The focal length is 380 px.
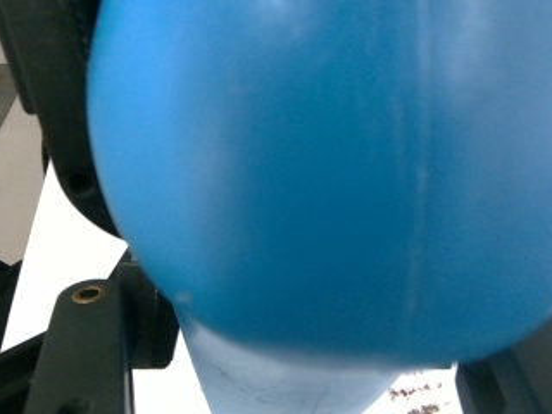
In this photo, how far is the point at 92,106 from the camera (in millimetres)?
43

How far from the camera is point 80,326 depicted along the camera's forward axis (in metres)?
0.07

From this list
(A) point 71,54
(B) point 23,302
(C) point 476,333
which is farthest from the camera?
(B) point 23,302

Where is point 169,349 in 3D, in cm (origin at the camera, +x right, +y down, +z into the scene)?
(-2.4, 3.2, 8.3)

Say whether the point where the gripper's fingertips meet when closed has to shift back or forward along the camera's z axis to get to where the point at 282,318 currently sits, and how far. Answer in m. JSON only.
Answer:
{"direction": "back", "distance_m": 0.058}

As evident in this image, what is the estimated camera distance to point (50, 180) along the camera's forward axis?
0.29m

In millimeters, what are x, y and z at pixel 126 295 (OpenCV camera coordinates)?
(-33, 19, 79)

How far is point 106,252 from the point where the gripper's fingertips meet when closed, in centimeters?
18.4

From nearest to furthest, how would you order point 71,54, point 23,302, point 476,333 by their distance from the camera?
1. point 71,54
2. point 476,333
3. point 23,302

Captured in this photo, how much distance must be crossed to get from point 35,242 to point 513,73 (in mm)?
293

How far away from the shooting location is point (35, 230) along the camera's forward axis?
0.26 meters

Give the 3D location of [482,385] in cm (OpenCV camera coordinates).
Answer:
(3.6, 3.2, 7.0)

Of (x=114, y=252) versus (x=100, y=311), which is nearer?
(x=100, y=311)

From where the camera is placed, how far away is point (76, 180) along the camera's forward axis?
5.0 cm

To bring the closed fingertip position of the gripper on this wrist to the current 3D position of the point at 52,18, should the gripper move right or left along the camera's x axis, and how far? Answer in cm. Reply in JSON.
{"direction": "left", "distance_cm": 2.1}

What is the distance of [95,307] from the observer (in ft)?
0.23

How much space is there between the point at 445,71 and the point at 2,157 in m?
1.45

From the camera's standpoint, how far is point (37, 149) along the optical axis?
1.18m

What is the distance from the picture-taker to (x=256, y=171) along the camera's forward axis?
0.05 metres

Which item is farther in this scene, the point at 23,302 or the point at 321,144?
the point at 23,302

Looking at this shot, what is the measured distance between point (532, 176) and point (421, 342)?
2.9 cm

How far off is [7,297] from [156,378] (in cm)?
24.0

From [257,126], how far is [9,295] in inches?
16.23

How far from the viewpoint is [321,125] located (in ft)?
0.15

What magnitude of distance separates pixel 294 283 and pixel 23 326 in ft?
0.79

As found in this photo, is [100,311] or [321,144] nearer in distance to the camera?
[321,144]

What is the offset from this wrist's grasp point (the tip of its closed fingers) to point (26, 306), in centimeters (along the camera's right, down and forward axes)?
(-15.9, 5.8, 11.4)
